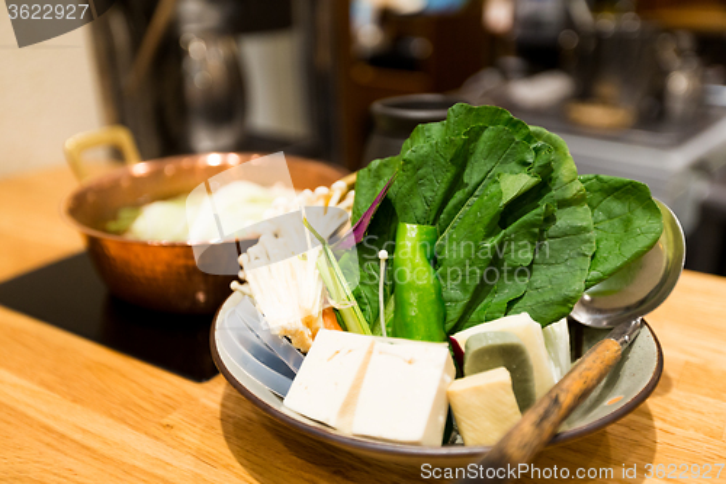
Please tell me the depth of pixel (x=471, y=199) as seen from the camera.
44.4 cm or so.
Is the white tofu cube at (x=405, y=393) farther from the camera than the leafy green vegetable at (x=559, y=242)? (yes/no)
No.
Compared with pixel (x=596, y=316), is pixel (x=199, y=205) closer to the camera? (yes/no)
No.
